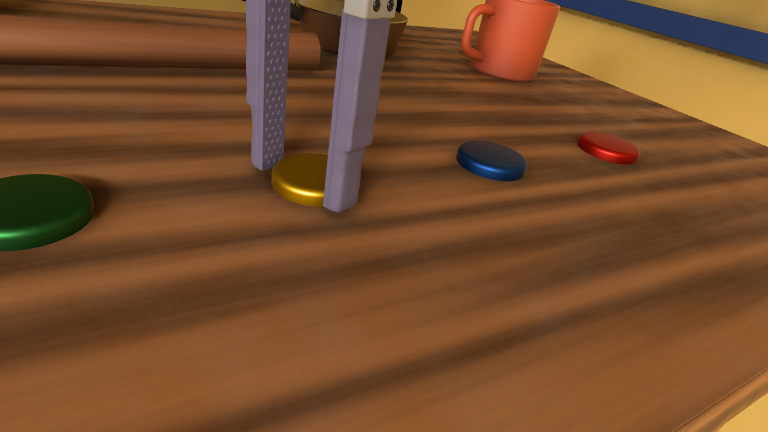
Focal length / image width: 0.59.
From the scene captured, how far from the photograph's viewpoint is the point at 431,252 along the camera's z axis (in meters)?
0.237

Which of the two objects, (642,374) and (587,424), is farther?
(642,374)

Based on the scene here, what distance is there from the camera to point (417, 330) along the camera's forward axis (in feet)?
0.620

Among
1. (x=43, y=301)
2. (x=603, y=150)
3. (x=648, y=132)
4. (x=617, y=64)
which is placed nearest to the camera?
(x=43, y=301)

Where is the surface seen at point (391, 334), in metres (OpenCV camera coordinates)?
(0.003, 0.047, 0.185)

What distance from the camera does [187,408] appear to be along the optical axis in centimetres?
14.4

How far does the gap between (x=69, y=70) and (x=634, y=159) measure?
18.51 inches

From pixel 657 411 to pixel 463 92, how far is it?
390mm

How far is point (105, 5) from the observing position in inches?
22.46

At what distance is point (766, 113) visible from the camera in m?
0.660

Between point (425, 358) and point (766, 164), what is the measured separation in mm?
476

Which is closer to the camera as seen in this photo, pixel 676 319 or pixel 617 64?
pixel 676 319

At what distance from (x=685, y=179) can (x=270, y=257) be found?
355 millimetres

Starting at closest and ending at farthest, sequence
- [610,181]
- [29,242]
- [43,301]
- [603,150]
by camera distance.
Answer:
[43,301] < [29,242] < [610,181] < [603,150]

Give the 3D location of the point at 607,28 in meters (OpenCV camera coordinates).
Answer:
(0.408, -0.343, 0.845)

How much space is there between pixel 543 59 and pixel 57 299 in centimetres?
74.5

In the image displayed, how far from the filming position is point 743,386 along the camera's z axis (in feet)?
0.634

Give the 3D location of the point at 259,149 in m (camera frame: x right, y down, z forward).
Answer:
(-0.072, -0.038, 0.267)

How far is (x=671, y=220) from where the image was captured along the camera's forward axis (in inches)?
12.46

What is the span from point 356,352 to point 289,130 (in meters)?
0.209

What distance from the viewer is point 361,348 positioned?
0.578 ft

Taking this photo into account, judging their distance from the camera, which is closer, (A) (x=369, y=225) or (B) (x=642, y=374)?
(B) (x=642, y=374)

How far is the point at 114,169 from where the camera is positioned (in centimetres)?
25.5
